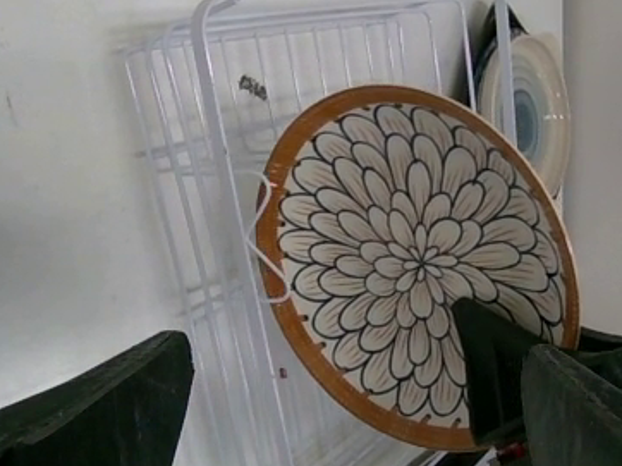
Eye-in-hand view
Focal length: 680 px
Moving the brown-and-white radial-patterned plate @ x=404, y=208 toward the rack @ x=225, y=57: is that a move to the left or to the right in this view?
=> left
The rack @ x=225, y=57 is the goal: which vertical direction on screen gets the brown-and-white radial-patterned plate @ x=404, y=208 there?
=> up
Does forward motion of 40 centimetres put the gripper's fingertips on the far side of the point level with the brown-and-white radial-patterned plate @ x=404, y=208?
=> Yes
